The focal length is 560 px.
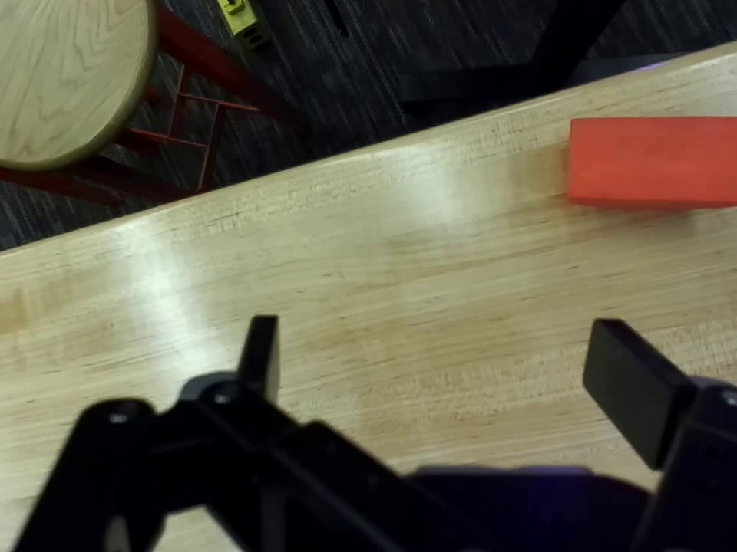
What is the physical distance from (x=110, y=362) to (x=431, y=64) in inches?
46.06

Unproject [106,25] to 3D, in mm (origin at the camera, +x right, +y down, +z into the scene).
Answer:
(-330, -316, 690)

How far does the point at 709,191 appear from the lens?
0.25 metres

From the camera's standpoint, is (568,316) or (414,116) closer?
(568,316)

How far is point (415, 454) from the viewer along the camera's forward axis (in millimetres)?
318

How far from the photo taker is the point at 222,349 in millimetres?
334

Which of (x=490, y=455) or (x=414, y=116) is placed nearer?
(x=490, y=455)

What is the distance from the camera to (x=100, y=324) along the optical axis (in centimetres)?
34.6

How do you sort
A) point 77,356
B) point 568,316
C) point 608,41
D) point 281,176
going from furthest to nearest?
point 608,41 → point 77,356 → point 281,176 → point 568,316

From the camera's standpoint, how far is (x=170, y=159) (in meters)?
1.40

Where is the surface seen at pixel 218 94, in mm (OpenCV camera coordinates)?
(-368, -445, 1360)

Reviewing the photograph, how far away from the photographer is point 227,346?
13.14 inches

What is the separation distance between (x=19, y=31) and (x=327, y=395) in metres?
0.70

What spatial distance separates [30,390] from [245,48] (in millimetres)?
1220

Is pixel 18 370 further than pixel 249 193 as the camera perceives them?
Yes

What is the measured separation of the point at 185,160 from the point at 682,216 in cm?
128.8

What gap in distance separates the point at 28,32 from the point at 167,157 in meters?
0.70

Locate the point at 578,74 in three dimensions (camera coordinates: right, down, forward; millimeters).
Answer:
(448, -433, 1243)

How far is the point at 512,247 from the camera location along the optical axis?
0.31 m

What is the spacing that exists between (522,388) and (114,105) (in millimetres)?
624

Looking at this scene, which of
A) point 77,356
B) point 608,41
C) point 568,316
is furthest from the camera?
point 608,41

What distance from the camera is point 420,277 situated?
0.32 meters

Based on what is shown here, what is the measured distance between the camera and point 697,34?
125.2cm
